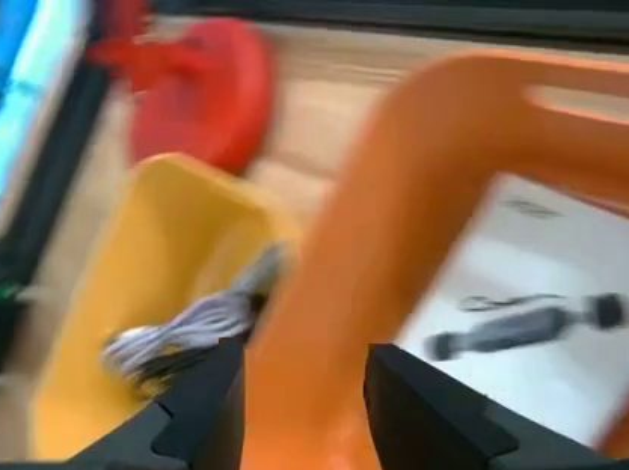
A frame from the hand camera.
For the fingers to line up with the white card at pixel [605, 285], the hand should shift 12.1 centimeters to the right.
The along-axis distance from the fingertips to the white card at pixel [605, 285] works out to 7.7 centimeters.
